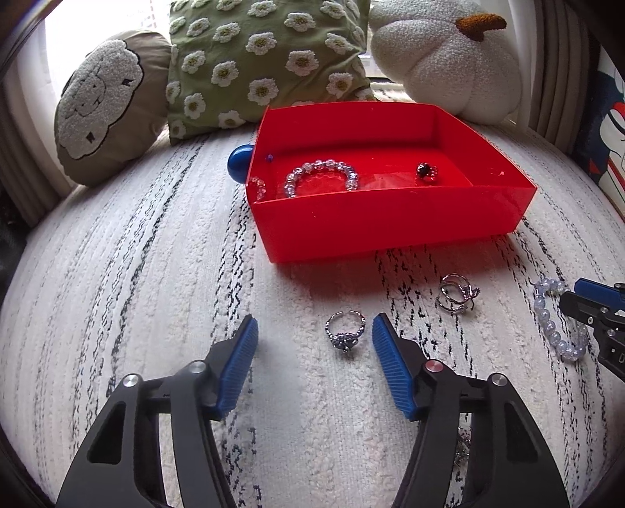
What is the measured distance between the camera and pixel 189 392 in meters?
0.06

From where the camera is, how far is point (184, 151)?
1.064ft

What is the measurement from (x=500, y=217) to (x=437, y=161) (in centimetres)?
12.2

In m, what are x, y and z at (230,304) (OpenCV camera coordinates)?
(-0.051, 0.028, 0.144)

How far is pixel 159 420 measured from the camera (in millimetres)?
96

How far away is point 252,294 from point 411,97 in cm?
45.7

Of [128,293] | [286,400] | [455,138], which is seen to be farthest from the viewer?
[455,138]

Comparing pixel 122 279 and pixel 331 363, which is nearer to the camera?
pixel 331 363

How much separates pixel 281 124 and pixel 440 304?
235 mm

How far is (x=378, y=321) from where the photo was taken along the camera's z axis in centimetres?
11.1

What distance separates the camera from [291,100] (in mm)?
298

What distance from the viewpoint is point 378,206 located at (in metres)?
0.12

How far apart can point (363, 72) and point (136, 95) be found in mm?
405

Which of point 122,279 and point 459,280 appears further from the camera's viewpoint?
point 122,279

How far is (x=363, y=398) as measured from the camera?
102 mm

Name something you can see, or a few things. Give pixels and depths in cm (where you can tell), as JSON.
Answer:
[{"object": "silver ring", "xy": [345, 337]}, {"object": "red tray", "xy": [391, 223], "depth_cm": 13.2}]

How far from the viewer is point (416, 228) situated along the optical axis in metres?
0.14

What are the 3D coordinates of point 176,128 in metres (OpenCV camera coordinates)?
(-0.242, -0.235, 0.333)
